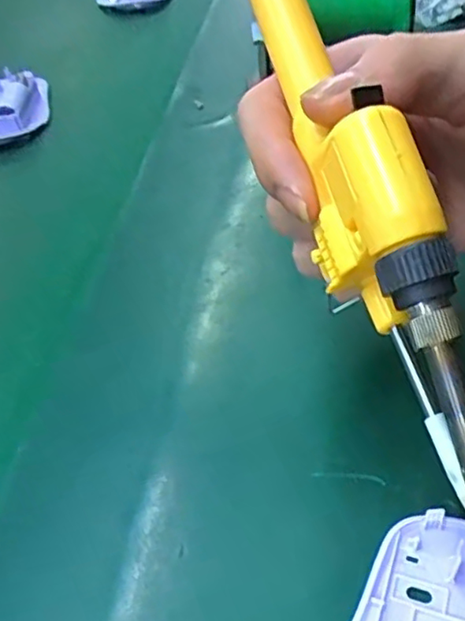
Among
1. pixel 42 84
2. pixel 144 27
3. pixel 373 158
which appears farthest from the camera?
pixel 144 27

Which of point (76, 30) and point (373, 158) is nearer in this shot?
point (373, 158)

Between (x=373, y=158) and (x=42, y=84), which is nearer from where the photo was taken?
(x=373, y=158)

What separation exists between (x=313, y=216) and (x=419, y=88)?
44 mm

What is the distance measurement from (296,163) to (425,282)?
55mm

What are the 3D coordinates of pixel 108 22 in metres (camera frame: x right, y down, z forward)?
(-0.098, -0.231, 0.558)

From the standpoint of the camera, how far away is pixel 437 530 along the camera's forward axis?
0.618 ft

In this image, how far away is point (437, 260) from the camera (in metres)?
0.15

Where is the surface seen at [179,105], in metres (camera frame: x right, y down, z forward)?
(-0.031, -0.124, 0.410)

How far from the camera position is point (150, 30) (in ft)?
1.85

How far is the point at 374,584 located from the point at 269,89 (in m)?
0.15

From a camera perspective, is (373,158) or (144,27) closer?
(373,158)

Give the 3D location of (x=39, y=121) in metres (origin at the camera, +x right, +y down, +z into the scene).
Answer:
(-0.114, -0.111, 0.409)

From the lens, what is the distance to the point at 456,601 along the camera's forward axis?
172mm

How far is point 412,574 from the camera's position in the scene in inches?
7.09

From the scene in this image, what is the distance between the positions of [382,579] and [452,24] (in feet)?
1.44

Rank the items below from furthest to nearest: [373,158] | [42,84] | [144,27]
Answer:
1. [144,27]
2. [42,84]
3. [373,158]

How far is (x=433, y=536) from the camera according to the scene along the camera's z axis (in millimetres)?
187

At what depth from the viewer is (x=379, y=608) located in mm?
171

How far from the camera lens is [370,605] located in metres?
0.17

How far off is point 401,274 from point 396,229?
0.035 feet

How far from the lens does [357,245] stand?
16.4 cm
